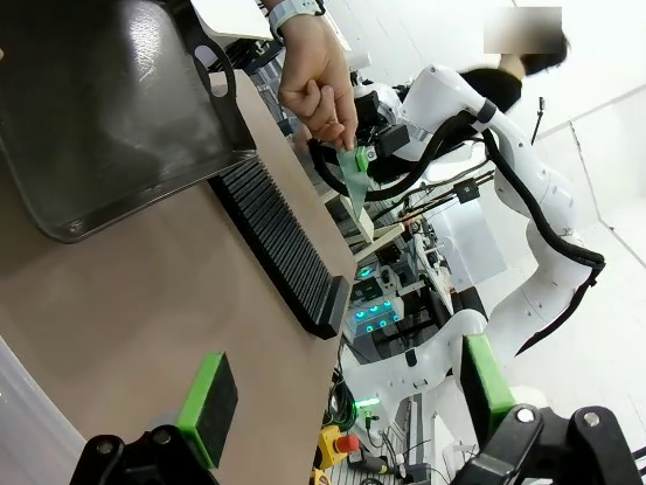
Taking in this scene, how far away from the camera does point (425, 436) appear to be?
4.498 feet

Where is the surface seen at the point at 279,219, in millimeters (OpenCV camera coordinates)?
(-80, -43, 779)

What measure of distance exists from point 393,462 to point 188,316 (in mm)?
877

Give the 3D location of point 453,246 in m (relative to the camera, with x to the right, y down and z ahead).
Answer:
(0.831, 0.024, 2.605)

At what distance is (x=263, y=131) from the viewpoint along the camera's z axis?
0.912 m

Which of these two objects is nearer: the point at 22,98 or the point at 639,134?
the point at 22,98

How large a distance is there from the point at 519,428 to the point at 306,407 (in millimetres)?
594

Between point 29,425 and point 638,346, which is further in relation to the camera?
point 638,346

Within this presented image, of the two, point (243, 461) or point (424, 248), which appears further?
point (424, 248)

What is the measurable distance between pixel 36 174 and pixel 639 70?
16.734 feet

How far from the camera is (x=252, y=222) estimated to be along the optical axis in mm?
685

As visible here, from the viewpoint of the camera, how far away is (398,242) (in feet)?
8.511

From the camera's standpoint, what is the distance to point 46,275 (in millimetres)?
331

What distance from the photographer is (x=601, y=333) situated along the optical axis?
3.013 meters

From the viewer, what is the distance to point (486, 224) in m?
2.553

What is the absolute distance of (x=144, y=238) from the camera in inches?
18.68

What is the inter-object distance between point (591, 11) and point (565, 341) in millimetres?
3280

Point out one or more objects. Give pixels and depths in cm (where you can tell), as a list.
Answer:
- rack [283,240]: 75.6 cm
- tray [101,76]
